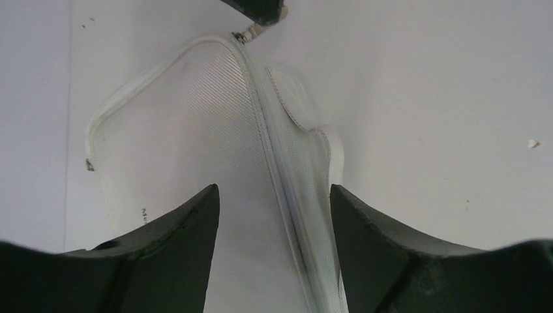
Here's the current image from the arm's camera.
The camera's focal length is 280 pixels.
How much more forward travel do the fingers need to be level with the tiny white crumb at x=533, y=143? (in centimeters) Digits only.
4
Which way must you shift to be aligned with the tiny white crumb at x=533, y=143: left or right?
right
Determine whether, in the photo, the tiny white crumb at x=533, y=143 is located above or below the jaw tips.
above
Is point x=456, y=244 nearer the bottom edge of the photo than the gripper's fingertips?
yes
